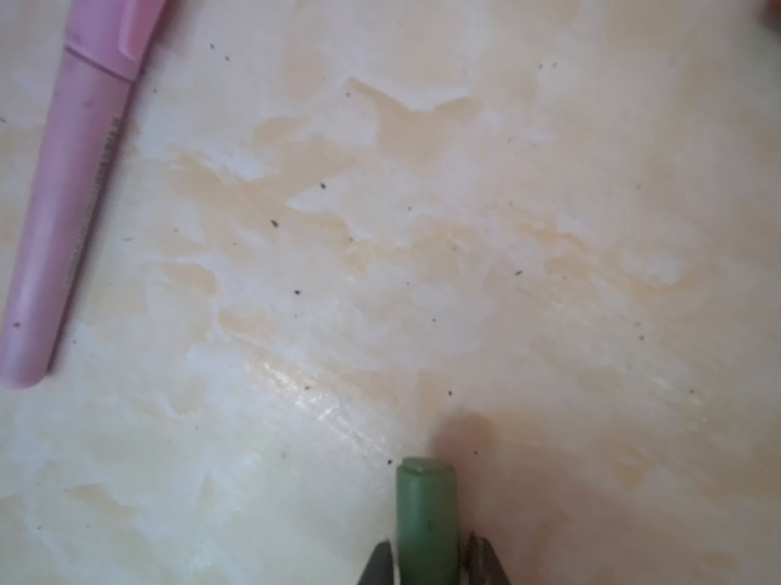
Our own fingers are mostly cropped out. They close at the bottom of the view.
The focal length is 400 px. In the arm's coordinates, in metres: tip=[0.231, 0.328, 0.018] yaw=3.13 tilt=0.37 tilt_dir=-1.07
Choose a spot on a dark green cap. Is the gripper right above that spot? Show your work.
Dark green cap: pixel (425, 519)
Spot straight below the gripper: (426, 560)
Offset right in the image ≈ 0.001 m
Offset up in the image ≈ 0.014 m
Image right, in the arm's axes = (cos(yaw), sin(yaw)) = (cos(3.13), sin(3.13)) = (-1.000, 0.012)
Image up, in the arm's axes = (-sin(yaw), cos(yaw)) = (-0.012, -1.000)
Move = offset right * image right + offset up * image up = 0.001 * (-1.000, 0.012) + 0.014 * (-0.012, -1.000) = (-0.001, -0.014) m
New position = tip + move = (0.231, 0.328) + (-0.001, -0.014) = (0.230, 0.314) m
Length of the move = sqrt((-0.001)^2 + (-0.014)^2) = 0.014 m
Lined up (within 0.02 m)? 0.014 < 0.02, so yes
